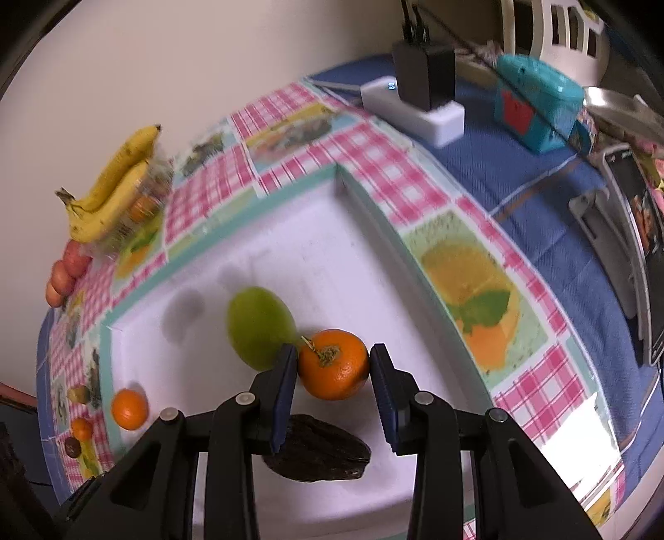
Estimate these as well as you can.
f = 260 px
Find the depth of the surface at (167,192). [metres] Digits only.
=> 0.288
how far behind the surface at (400,288), depth-wise, is the surface at (223,175)? [metres] Digits only.
=> 0.098
What's the range from the camera to the surface at (529,306)? [metres] Digits only.
=> 0.123
What distance separates the surface at (353,253) from the camera? [metres] Digits only.
=> 0.168
Report the depth value at the surface at (523,169). [metres] Digits only.
=> 0.155
Distance of the surface at (145,268) from the lens? [metres] Digits only.
=> 0.231
